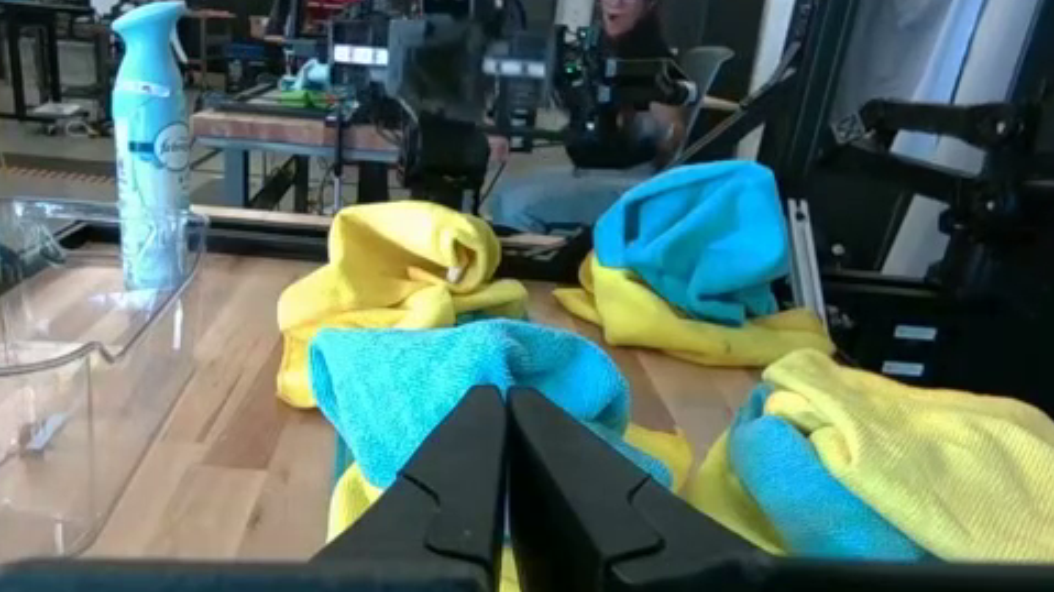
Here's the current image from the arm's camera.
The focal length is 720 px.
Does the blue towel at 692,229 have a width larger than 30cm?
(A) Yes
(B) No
B
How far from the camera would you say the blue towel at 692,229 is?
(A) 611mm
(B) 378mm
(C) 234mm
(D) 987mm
A
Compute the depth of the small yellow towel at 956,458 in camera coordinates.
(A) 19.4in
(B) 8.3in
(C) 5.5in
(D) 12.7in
D
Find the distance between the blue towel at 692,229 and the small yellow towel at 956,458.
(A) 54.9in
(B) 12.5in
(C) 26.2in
B
